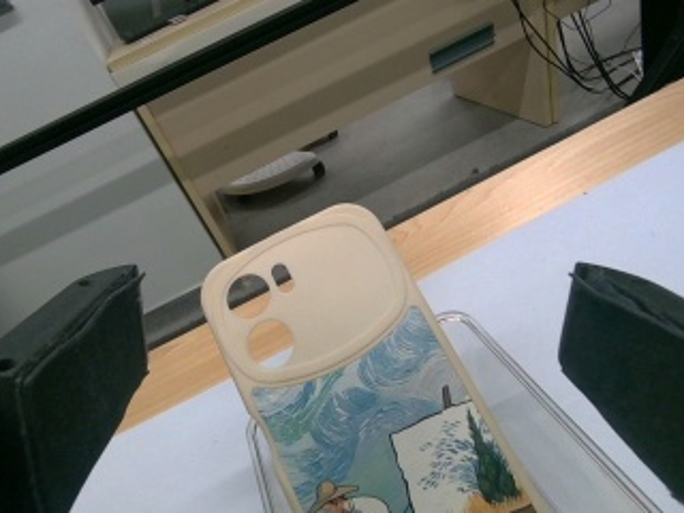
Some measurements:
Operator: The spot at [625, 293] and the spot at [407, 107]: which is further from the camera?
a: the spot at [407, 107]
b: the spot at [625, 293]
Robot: a
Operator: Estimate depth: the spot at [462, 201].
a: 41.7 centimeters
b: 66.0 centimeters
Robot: a
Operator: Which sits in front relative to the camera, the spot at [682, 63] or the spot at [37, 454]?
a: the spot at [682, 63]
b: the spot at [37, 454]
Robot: b
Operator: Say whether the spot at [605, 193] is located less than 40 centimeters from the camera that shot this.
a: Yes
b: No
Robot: a
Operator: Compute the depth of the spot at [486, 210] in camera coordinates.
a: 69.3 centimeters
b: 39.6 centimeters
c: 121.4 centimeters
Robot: b
